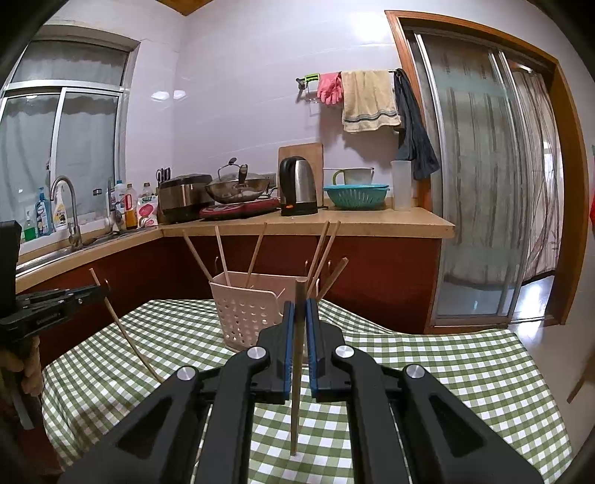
**Can you tell how far the spot at (x=186, y=73) is from the camera in meters?**
The depth is 1.275 meters.

**Camera distance of the spot at (x=388, y=313) in meters?**
The spot at (x=388, y=313) sits about 0.677 meters away.

**From the spot at (x=441, y=260), how far is the spot at (x=453, y=357) in meters?**
Around 1.151 meters.

**Pick the farther one: the spot at (x=254, y=141) or the spot at (x=351, y=260).**
Looks like the spot at (x=254, y=141).

**Estimate depth: the spot at (x=441, y=260). [meters]**
I'd say 1.262 meters.

**Tell me the distance between the spot at (x=351, y=260) and the spot at (x=186, y=73). [meters]**
approx 1.925 meters

**Estimate how far from the lens the spot at (x=291, y=83) is. [meters]**
Its depth is about 1.085 meters.

**What is the direct line distance between the spot at (x=388, y=313) and the spot at (x=254, y=141) in meters?**
About 1.180 meters apart.

